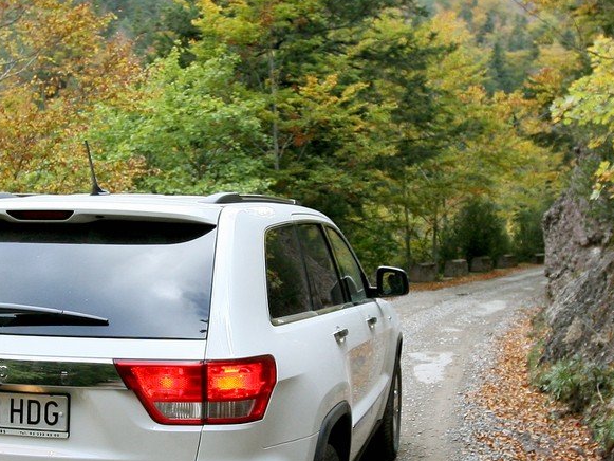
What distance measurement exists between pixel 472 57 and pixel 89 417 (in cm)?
3301

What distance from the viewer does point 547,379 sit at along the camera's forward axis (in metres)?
9.80

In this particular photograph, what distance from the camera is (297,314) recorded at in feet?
12.0

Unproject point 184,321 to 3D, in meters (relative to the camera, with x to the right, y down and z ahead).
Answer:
(-0.44, 0.33, 2.85)

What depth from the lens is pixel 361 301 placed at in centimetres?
522

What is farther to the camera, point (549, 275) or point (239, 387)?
point (549, 275)

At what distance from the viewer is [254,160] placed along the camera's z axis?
66.4 feet

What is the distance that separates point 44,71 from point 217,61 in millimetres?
6837

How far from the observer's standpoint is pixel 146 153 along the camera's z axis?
18.6 meters

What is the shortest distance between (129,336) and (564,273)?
45.2 feet

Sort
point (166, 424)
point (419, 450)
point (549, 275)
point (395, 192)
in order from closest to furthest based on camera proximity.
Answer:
point (166, 424)
point (419, 450)
point (549, 275)
point (395, 192)

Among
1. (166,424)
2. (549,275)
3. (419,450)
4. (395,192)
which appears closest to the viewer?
(166,424)

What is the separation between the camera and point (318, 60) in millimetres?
21625

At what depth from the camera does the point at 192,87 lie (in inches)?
766

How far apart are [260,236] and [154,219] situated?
21.4 inches

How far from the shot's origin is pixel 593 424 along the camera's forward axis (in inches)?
303

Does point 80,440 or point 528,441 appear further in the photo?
point 528,441

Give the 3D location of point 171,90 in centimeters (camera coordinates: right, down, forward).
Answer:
(-313, -316, 1882)

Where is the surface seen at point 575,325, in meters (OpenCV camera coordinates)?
(3.38, 1.22, 10.38)

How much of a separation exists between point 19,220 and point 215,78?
657 inches

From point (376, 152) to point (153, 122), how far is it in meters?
7.31

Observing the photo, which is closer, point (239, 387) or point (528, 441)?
point (239, 387)

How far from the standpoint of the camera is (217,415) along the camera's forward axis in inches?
108
